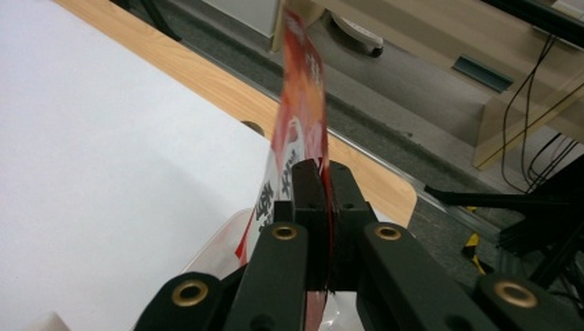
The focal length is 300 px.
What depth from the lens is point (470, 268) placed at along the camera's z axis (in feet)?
3.631

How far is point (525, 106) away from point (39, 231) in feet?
4.733

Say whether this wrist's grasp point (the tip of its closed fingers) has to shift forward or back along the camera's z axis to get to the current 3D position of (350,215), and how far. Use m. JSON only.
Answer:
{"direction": "back", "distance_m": 0.034}

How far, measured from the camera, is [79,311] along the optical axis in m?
0.242

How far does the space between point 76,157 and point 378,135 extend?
48.06 inches

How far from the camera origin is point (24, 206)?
27.9 centimetres

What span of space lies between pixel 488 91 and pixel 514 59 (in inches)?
5.64

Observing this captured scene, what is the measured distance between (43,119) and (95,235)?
165 mm

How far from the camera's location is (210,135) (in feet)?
1.237

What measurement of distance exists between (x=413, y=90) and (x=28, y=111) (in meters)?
1.659

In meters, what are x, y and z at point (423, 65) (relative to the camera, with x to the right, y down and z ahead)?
(0.806, -0.607, 1.816)

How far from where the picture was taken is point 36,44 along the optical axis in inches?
15.84

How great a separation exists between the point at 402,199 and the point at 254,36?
137.5 centimetres

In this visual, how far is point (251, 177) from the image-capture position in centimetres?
35.5

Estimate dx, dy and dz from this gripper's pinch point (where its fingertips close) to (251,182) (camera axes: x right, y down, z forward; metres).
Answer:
(-0.056, 0.014, 0.239)

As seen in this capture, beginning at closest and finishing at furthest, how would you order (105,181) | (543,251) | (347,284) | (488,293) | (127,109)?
1. (488,293)
2. (347,284)
3. (105,181)
4. (127,109)
5. (543,251)

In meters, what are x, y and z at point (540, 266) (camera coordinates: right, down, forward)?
(0.806, 0.329, 0.961)

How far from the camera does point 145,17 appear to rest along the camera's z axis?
4.889ft

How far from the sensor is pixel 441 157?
136.9 centimetres

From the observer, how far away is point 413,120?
58.40 inches

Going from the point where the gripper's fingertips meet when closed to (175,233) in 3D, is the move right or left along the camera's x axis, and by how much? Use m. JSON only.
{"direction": "left", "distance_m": 0.124}

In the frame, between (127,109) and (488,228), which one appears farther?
(488,228)

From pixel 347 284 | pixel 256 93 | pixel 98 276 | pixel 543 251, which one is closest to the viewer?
pixel 347 284

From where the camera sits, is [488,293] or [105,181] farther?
[105,181]

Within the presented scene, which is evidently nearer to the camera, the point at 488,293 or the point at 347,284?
the point at 488,293

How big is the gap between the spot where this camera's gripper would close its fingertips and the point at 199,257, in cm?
19.1

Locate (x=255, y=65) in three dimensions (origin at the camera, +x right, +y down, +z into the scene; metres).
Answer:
(-0.179, -0.496, 1.489)
